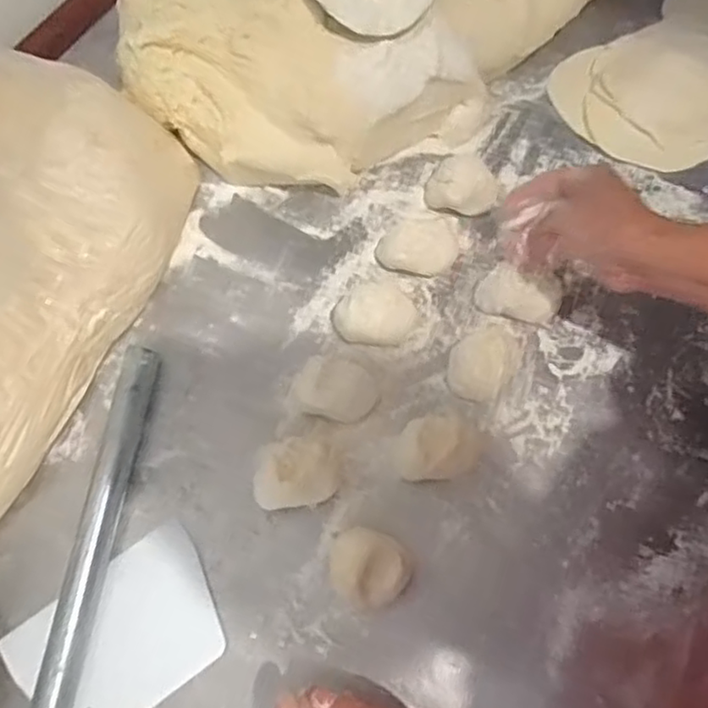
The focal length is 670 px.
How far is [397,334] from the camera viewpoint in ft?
1.76

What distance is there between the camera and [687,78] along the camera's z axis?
61.8 cm

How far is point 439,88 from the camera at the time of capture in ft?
1.87

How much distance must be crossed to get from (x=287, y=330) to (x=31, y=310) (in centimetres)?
19.7

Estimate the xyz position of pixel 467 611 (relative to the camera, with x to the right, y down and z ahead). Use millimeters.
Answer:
(80, 184, 479)

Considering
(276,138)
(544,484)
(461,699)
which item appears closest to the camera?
(461,699)

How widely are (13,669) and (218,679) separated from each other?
0.486ft

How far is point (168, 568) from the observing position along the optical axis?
0.50 meters

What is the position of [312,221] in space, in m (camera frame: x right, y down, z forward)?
(-0.038, -0.119, 0.604)

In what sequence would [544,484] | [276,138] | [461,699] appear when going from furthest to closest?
[276,138] → [544,484] → [461,699]

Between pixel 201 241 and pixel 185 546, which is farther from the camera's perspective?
pixel 201 241

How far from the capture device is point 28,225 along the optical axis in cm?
51.5

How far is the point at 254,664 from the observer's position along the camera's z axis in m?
0.48

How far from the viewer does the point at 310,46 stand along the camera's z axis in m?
0.54

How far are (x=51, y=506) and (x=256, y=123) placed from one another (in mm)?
350

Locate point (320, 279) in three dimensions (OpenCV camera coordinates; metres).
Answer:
(-0.029, -0.064, 0.582)

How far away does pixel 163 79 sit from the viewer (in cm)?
58.8

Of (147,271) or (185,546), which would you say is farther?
(147,271)

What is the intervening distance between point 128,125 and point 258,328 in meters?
0.21

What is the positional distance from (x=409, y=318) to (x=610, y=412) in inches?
6.86

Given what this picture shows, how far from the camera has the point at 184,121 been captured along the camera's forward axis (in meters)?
0.59

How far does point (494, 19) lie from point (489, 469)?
0.39 m

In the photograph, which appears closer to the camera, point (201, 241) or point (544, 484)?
point (544, 484)
